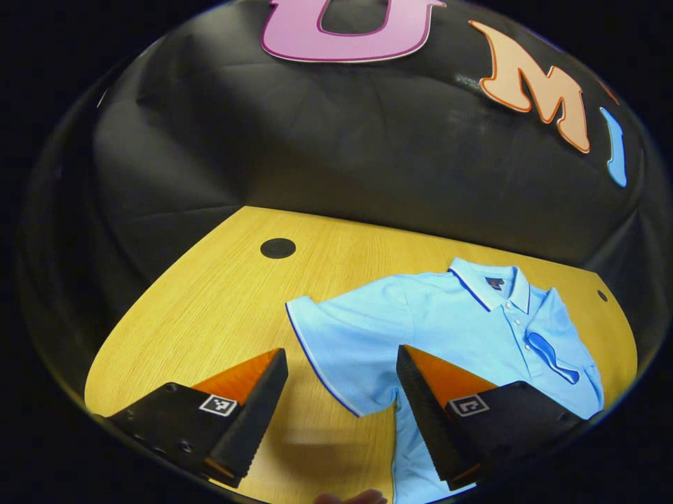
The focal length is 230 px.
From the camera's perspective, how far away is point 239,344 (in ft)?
0.611

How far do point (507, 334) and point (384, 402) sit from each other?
19.7cm

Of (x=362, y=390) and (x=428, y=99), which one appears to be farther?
(x=428, y=99)

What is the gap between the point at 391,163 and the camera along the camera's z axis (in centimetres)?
33.2

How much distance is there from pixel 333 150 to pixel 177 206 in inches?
13.87

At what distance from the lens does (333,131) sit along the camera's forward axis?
308mm

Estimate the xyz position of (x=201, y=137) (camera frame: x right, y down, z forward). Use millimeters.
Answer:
(-257, -246, 315)

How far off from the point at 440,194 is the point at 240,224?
0.364 m

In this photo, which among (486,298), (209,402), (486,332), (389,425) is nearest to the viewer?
(209,402)

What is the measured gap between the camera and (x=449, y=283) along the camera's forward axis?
0.296m

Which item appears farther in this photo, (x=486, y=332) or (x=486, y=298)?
(x=486, y=298)

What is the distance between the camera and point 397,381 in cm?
16.2

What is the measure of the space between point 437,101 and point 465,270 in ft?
1.023

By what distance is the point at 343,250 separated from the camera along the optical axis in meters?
0.351

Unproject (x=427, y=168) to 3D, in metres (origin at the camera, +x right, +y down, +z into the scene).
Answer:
(0.148, -0.158, 0.325)

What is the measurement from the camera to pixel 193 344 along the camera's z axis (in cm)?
17.2

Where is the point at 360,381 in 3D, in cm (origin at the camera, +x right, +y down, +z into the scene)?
(2.0, 12.6, 16.2)

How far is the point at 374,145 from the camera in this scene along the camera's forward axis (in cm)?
31.6

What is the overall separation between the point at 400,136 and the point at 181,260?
1.310 feet

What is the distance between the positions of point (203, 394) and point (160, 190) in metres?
0.485

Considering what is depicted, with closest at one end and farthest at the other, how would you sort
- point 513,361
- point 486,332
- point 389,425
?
point 389,425, point 513,361, point 486,332

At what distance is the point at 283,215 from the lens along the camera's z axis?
424 millimetres
